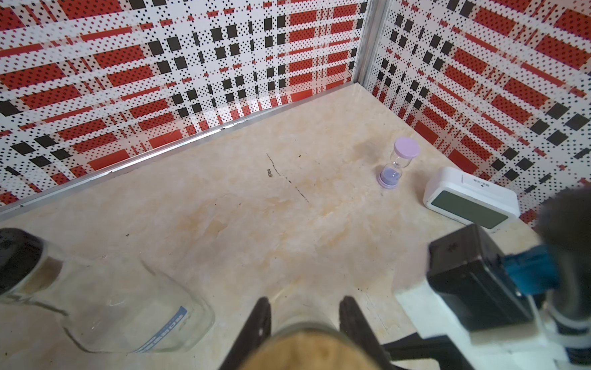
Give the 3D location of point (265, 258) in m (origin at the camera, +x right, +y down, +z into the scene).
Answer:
(-0.049, 0.114, 0.379)

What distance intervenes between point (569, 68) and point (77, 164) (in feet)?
2.939

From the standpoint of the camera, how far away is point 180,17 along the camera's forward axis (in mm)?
389

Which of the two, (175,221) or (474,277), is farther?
(175,221)

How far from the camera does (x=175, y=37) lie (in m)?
0.407

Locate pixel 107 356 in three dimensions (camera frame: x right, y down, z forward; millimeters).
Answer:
(-246, 211, 307)

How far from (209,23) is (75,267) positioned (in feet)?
1.401

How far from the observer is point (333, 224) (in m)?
0.416

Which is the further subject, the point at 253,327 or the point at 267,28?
the point at 267,28

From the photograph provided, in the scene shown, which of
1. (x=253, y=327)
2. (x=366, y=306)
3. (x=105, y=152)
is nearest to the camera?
(x=253, y=327)

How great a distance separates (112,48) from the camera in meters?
0.373

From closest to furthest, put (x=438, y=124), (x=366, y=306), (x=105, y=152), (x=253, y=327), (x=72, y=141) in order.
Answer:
(x=253, y=327) < (x=366, y=306) < (x=72, y=141) < (x=105, y=152) < (x=438, y=124)

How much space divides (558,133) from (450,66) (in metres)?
0.227

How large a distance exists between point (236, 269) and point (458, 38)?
59.9 centimetres

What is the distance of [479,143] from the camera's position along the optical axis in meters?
0.491

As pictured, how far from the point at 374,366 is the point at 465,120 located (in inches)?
23.69

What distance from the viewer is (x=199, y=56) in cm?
45.1

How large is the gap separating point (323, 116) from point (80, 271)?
20.70 inches

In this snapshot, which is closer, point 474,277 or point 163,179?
point 474,277

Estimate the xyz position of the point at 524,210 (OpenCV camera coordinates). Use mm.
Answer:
(500, 53, 470)

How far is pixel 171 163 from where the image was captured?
18.85 inches

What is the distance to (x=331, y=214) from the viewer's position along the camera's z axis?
0.427 metres

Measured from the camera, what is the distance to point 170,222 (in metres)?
0.408
